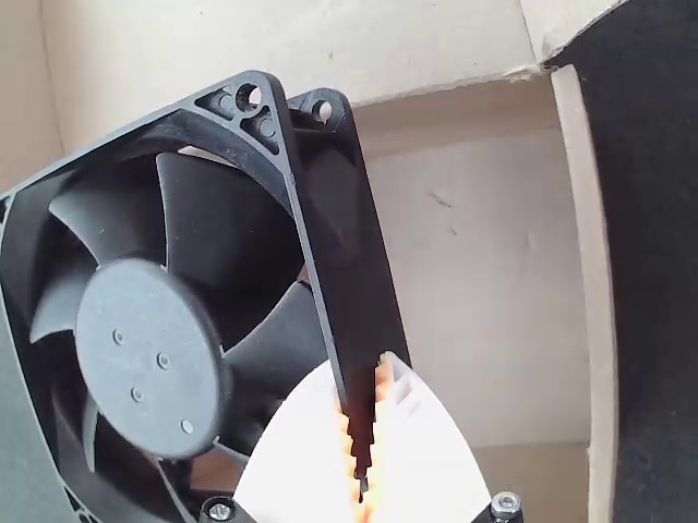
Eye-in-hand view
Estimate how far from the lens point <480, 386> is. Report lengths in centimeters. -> about 22.8 centimeters
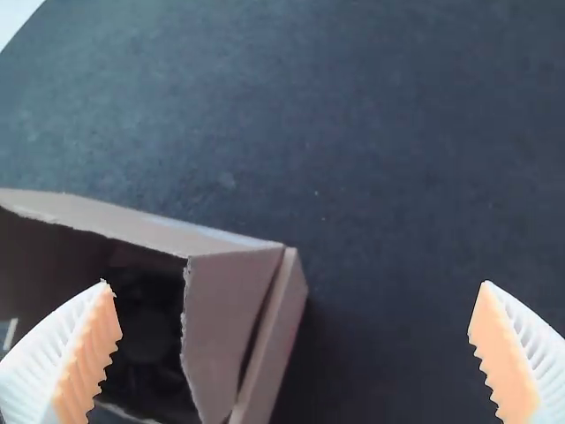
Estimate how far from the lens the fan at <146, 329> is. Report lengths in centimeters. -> about 33.1 centimeters
